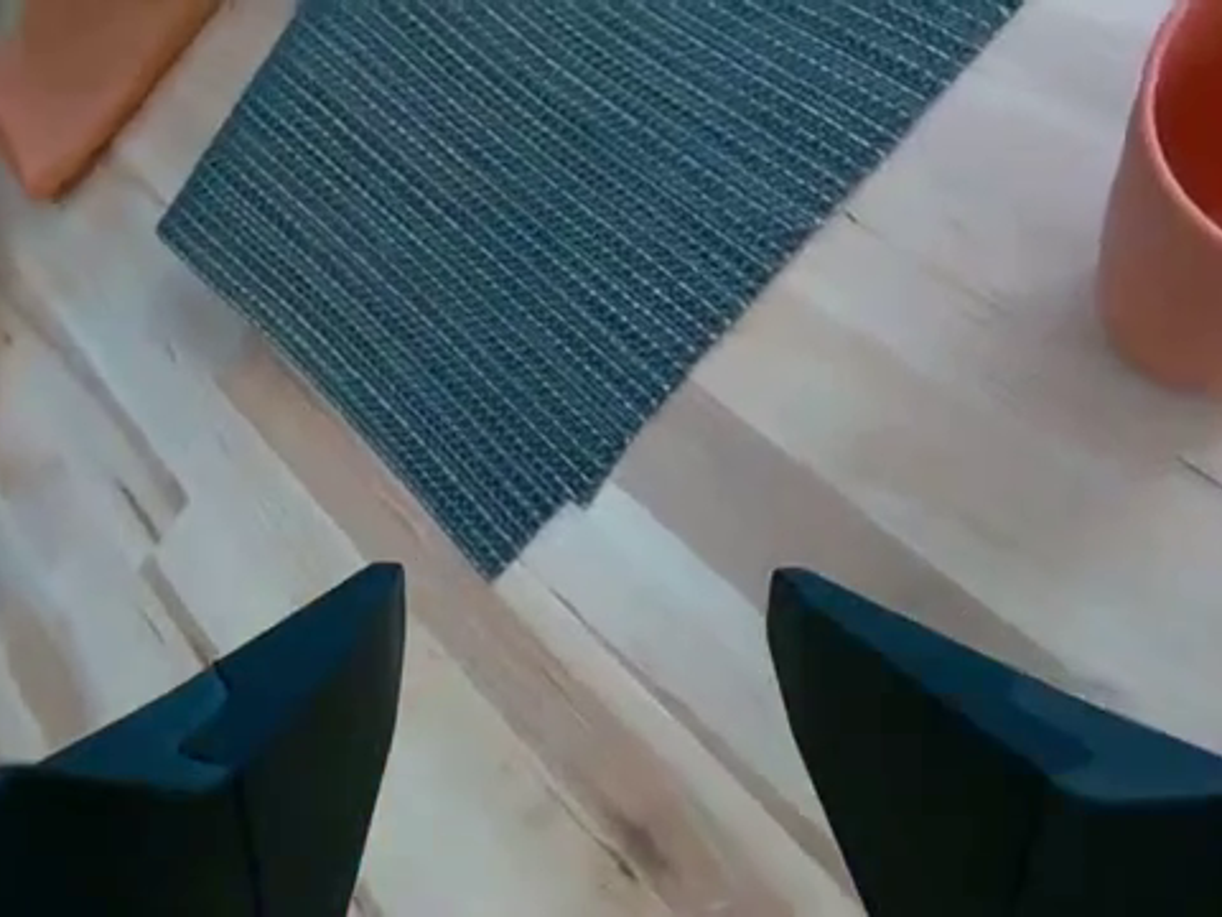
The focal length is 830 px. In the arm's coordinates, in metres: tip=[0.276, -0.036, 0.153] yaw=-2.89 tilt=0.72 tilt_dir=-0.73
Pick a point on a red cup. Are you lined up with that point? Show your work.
Red cup: pixel (1213, 268)
Spot straight below the gripper: (784, 633)
Offset right in the image ≈ 0.096 m
Offset up in the image ≈ 0.067 m
Image right, in the arm's axes = (cos(yaw), sin(yaw)) = (cos(-2.89), sin(-2.89)) = (-0.969, -0.249)
Image up, in the arm's axes = (-sin(yaw), cos(yaw)) = (0.249, -0.969)
Move = offset right × image right + offset up × image up = 0.096 × (-0.969, -0.249) + 0.067 × (0.249, -0.969) = (-0.076, -0.089) m
Target = tip + move = (0.276, -0.036) + (-0.076, -0.089) = (0.200, -0.125) m
Length of the move = √((-0.076)² + (-0.089)²) = 0.117 m
Lined up (within 0.02 m)? 0.117 ≥ 0.02, so no
